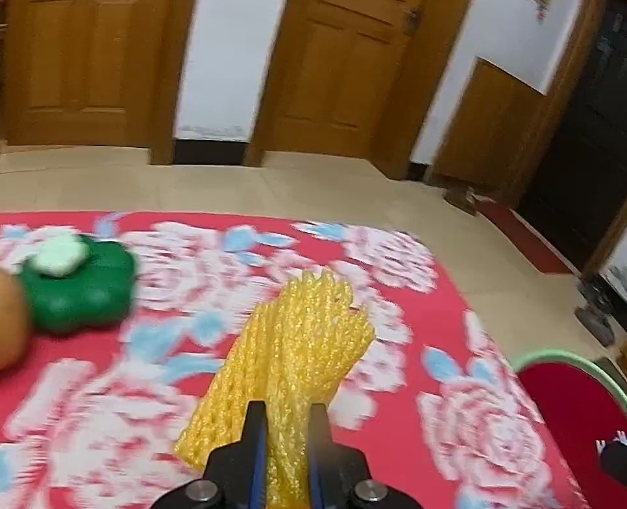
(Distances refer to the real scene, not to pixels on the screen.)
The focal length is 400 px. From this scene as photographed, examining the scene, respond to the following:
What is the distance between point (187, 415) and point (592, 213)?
275.6cm

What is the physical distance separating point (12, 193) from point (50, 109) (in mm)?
547

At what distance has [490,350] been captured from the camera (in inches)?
13.28

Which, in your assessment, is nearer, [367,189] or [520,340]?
[520,340]

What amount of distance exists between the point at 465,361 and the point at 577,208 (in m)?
2.588

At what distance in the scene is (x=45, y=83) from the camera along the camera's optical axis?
1464 millimetres

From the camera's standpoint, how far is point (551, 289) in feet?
6.013

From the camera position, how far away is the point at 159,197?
1477 millimetres

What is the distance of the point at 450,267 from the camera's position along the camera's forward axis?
1.641 m

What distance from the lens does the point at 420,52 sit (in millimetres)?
2013

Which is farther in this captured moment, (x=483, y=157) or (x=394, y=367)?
(x=483, y=157)

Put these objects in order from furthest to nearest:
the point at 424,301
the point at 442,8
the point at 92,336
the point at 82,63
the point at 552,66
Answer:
the point at 552,66 > the point at 442,8 > the point at 82,63 > the point at 424,301 > the point at 92,336

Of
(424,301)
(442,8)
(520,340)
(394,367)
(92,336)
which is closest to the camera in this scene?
(92,336)

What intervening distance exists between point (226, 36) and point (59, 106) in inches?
34.14

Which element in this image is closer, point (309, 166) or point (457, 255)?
point (457, 255)

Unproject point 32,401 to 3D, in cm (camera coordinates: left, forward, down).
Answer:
(16.3, 17.8, 8.0)

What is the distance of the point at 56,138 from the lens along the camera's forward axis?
1.624m

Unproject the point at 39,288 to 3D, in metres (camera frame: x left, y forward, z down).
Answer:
(0.180, 0.218, 0.016)

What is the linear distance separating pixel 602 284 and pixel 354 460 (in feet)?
8.520

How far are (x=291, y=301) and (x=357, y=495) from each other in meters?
0.097

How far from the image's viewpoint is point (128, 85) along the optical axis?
160.1 centimetres

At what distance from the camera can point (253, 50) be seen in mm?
1562

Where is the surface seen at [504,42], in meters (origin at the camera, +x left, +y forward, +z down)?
(-1.141, 1.966, -1.314)
